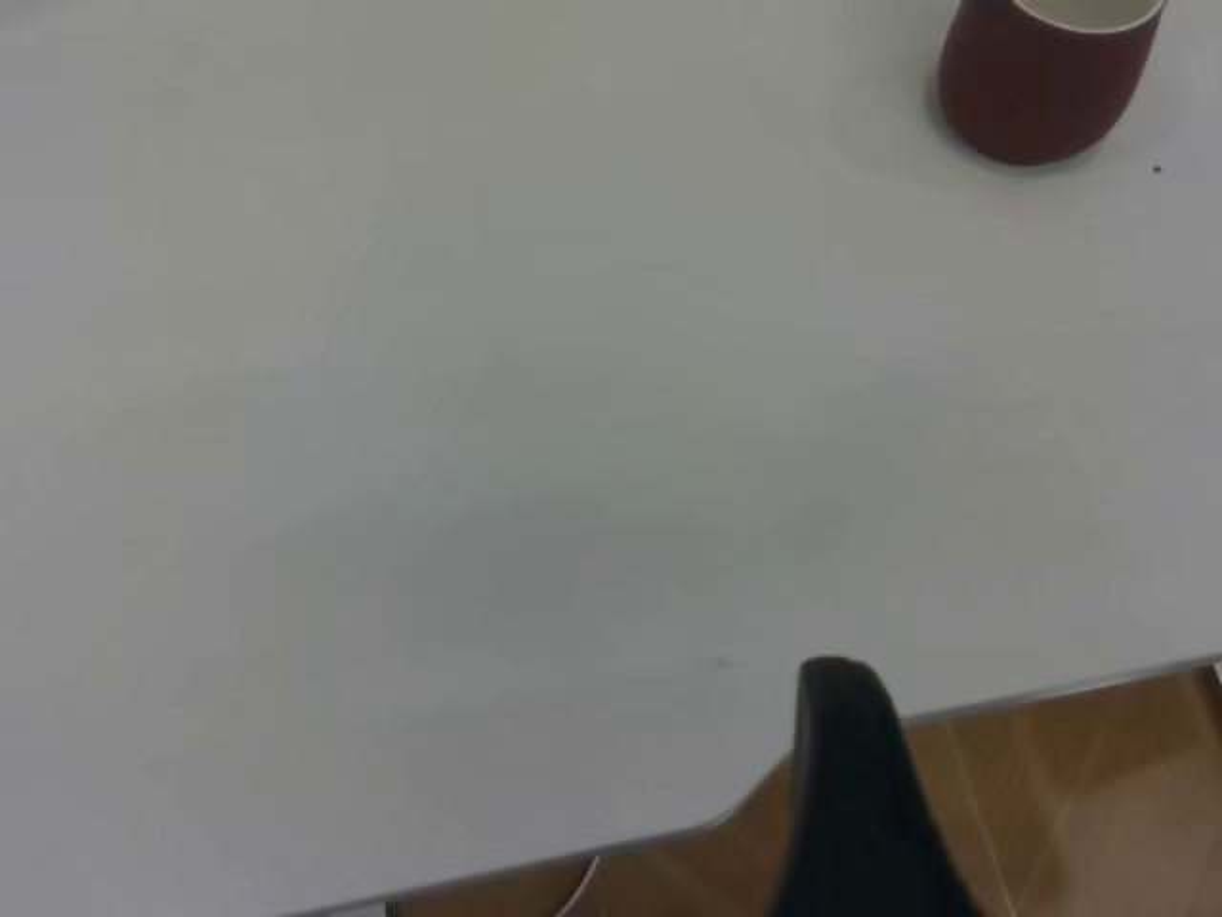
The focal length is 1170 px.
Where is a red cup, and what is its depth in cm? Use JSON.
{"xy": [1049, 73], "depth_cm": 53.8}
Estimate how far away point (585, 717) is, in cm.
47.7
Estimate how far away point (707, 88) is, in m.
0.620
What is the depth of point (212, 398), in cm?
54.0
